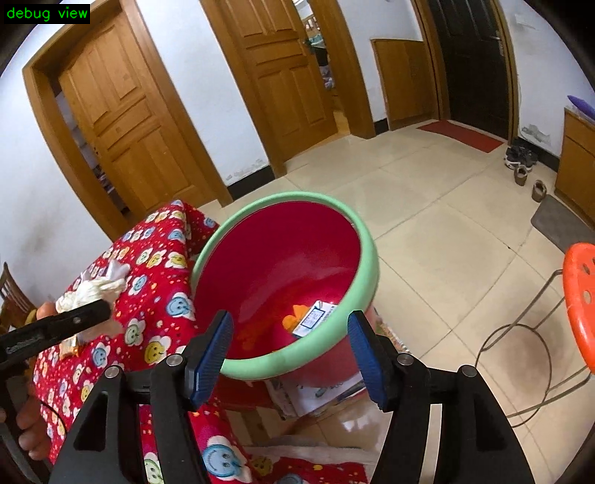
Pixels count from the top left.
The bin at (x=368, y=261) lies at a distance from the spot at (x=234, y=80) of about 150.3 cm.
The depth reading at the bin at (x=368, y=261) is 19.2 cm.
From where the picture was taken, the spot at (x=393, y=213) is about 101.4 cm away.
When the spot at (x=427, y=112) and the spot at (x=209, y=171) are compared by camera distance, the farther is the spot at (x=427, y=112).
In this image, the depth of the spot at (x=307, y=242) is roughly 36.2 cm.
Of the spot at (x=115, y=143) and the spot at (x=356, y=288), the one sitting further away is the spot at (x=115, y=143).
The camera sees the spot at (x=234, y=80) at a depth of 111.1 cm.
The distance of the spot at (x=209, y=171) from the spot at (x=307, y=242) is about 133.2 cm.
